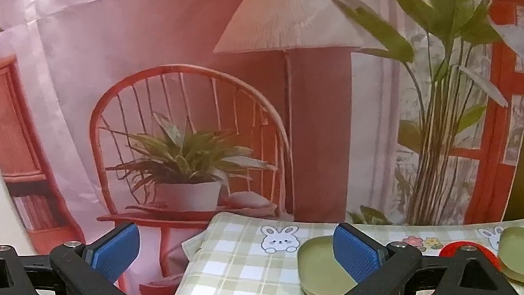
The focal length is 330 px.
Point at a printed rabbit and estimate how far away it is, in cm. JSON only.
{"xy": [278, 240], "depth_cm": 59.2}
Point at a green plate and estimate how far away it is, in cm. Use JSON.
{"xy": [323, 280], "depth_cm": 47.8}
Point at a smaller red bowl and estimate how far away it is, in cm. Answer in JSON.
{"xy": [449, 248], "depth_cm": 42.7}
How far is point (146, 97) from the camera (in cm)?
57.6
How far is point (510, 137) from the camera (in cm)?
47.4
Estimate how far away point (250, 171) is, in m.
0.640
